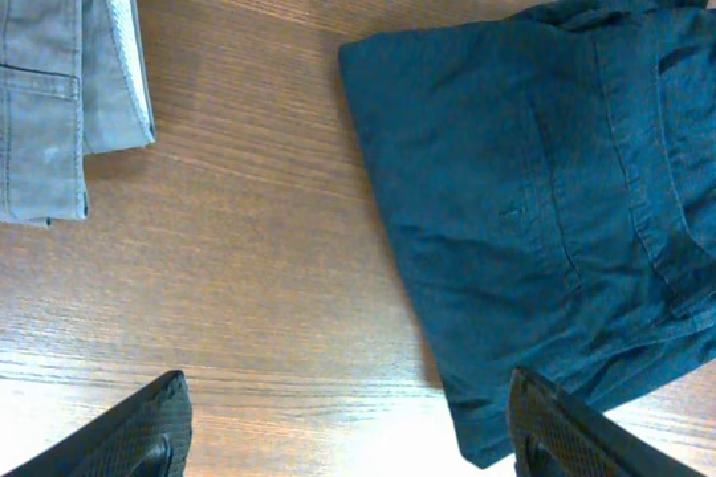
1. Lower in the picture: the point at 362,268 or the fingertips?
The fingertips are lower in the picture.
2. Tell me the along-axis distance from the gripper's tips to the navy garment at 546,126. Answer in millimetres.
Roughly 226 millimetres.
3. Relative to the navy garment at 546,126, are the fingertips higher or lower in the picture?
The fingertips are lower in the picture.
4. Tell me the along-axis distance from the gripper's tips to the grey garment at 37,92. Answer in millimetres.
Roughly 162 millimetres.
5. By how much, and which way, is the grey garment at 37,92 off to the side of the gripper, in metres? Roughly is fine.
0.16 metres left, more or less.
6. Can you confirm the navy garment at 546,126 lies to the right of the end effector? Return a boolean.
True
